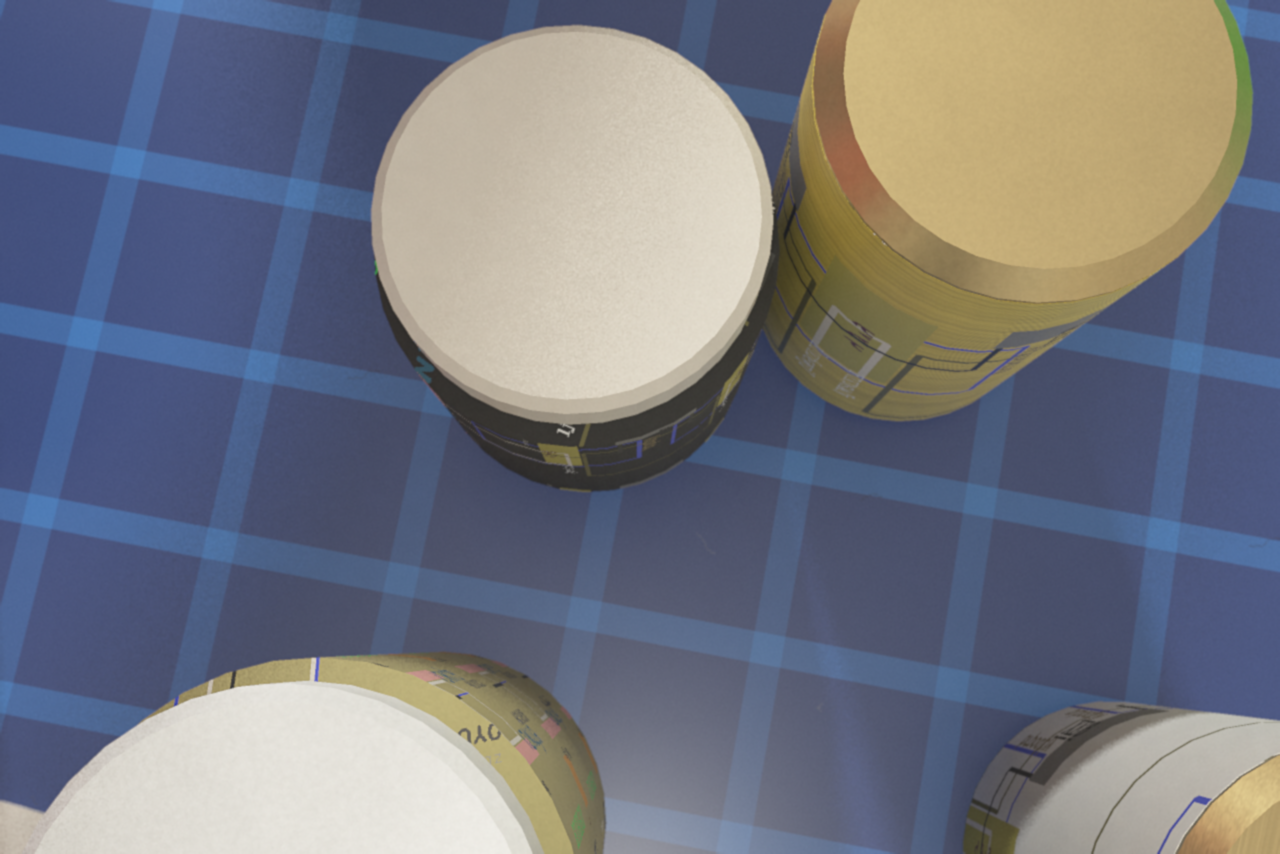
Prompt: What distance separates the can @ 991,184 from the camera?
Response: About 20.8 cm

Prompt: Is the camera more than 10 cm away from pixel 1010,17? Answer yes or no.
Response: Yes

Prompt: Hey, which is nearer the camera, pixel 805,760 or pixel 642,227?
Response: Pixel 642,227

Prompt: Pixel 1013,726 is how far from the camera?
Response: About 31.6 cm

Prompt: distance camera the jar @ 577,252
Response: About 22.9 cm

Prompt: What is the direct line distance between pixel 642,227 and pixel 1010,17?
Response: About 6.4 cm

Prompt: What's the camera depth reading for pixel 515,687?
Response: About 26.2 cm

